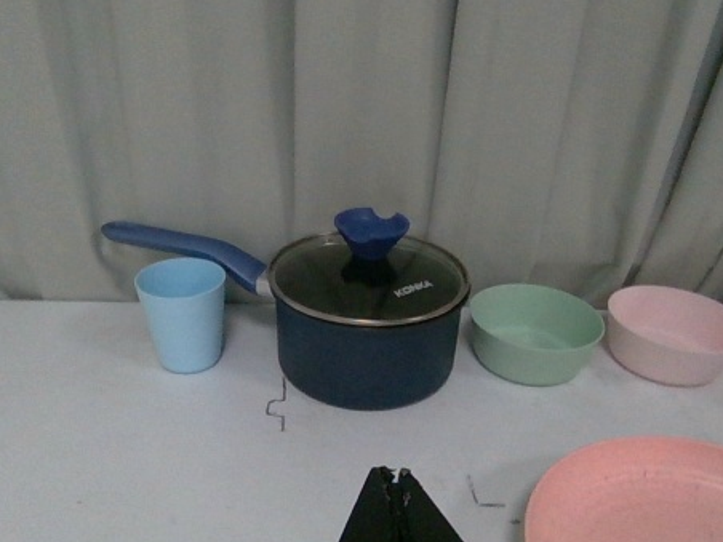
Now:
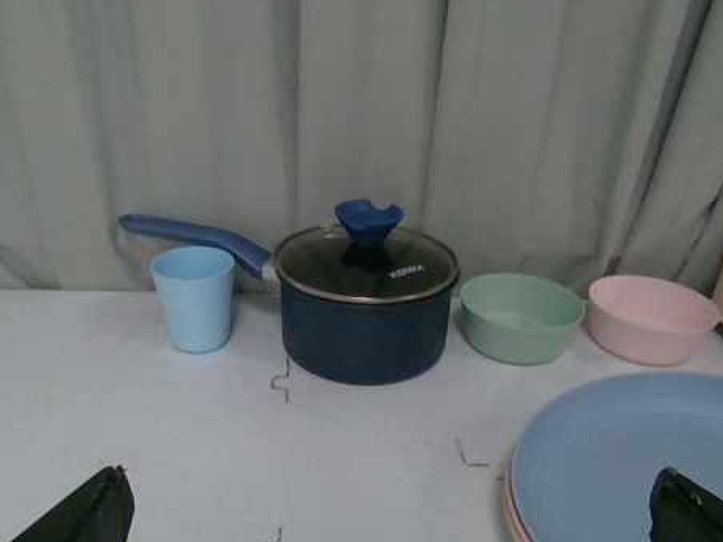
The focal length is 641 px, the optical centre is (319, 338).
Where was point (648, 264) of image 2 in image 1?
[672, 272]
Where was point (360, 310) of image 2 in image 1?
[362, 333]
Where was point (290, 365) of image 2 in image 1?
[286, 387]
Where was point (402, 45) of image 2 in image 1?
[408, 39]
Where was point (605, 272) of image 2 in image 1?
[625, 281]
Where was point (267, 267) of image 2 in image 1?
[262, 281]
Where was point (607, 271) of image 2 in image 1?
[627, 279]
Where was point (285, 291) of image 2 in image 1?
[281, 310]
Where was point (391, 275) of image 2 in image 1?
[395, 293]
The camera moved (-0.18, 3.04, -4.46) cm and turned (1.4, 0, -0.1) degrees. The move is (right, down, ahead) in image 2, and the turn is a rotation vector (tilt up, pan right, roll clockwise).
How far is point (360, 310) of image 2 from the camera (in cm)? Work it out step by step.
Same point in image 1: (362, 333)
Lens distortion: small
Corrected for the turn = (362, 333) rotated by (-1.4, 0, 0.1) degrees = (362, 349)
Disparity in y = 349 - 310 = 39 px
Pixels from centre = 349 - 338 = 11 px
Depth = (focal length × move down - pixels from centre × move ahead) / disparity = (641 × 3.04 - 11 × (-4.46)) / 39 = (1948.64 - (-49.06)) / 39 = 1997.7 / 39 = 51.2 cm
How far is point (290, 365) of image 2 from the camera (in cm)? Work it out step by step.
Same point in image 1: (286, 387)
Lens distortion: small
Corrected for the turn = (286, 387) rotated by (-1.4, 0, 0.1) degrees = (286, 403)
Disparity in y = 403 - 365 = 38 px
Pixels from centre = 403 - 338 = 65 px
Depth = (focal length × move down - pixels from centre × move ahead) / disparity = (641 × 3.04 - 65 × (-4.46)) / 38 = (1948.64 - (-289.9)) / 38 = 2238.54 / 38 = 58.9 cm
